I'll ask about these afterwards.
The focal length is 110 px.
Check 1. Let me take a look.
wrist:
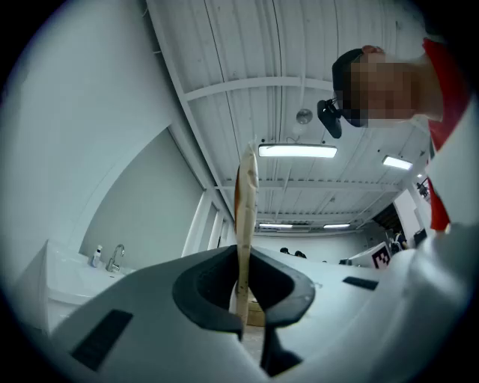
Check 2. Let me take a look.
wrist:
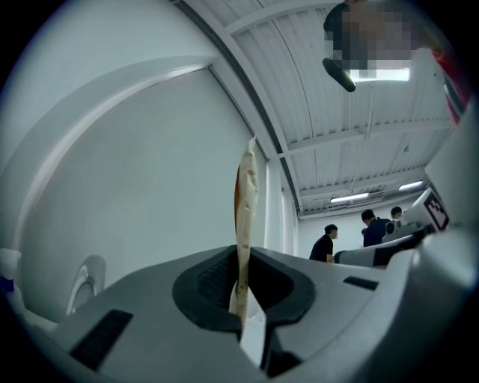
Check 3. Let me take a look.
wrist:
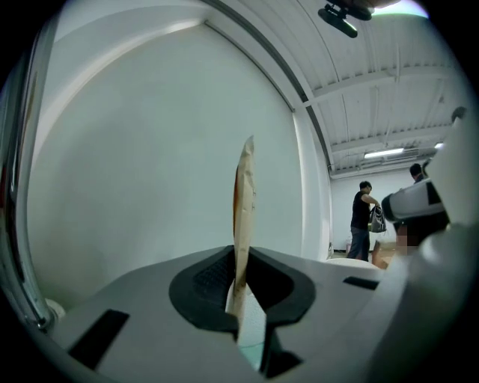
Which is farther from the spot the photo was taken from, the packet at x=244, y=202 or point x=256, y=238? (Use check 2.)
point x=256, y=238

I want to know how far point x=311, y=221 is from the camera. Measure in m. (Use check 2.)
3.70 m

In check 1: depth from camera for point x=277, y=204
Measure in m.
3.22 m

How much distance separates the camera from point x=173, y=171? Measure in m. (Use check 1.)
1.51 m

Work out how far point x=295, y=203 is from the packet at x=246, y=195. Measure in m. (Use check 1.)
3.42 m

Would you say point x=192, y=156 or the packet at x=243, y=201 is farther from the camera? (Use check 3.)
point x=192, y=156

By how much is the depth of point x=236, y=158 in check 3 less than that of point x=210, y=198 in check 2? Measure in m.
0.16 m

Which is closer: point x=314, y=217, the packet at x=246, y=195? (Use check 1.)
the packet at x=246, y=195

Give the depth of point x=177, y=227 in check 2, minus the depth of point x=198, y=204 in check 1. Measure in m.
-1.85 m

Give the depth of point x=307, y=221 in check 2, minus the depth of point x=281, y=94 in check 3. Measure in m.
2.69 m

